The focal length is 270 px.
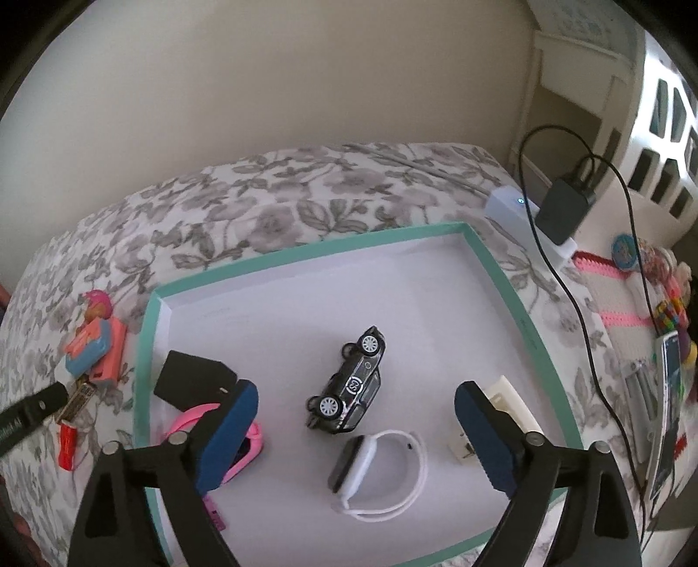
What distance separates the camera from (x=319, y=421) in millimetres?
137

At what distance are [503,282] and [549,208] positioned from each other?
106 millimetres

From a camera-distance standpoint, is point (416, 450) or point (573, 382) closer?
point (416, 450)

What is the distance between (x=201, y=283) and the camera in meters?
0.203

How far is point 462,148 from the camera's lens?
0.372m

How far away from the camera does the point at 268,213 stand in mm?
268

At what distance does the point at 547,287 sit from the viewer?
0.218 metres

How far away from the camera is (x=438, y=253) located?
0.234m

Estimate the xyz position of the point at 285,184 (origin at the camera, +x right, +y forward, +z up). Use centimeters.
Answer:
(-8.7, 31.1, 15.8)

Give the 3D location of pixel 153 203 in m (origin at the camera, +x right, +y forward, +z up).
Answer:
(-0.328, 0.326, 0.170)

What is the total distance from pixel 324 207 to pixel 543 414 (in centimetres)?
27.3

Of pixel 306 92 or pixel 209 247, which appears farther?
pixel 306 92

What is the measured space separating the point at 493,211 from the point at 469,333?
0.165 metres

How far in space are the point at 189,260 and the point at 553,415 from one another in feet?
1.171

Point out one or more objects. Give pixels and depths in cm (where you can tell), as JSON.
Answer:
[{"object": "black charger", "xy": [194, 384], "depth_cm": 14.6}, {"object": "black toy car", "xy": [351, 384], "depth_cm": 14.6}, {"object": "pink band", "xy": [244, 449]}, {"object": "white smartwatch", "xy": [375, 473], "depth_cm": 14.3}, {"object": "black adapter", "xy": [563, 210], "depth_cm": 18.5}, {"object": "phone", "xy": [665, 410]}]

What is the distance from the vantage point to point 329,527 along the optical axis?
12.4 cm

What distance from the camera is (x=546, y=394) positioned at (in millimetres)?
151

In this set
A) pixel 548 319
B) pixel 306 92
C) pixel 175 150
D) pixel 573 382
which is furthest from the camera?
pixel 175 150
